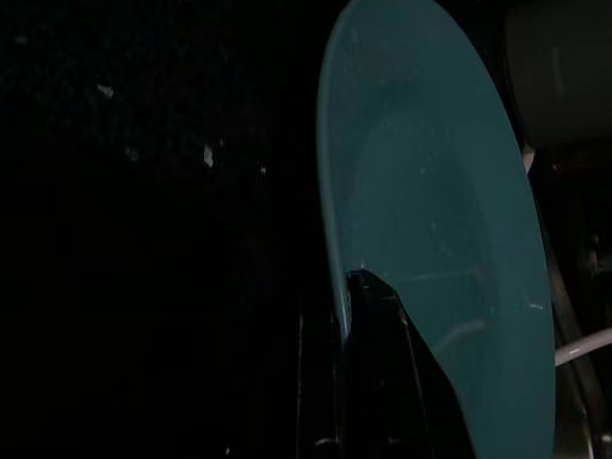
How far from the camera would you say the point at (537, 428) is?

approx. 19.9 centimetres

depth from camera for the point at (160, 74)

approx. 10.3 centimetres

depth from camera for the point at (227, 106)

approx. 11.8 centimetres

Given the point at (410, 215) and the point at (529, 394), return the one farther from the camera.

the point at (529, 394)

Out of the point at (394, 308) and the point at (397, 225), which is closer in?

the point at (394, 308)

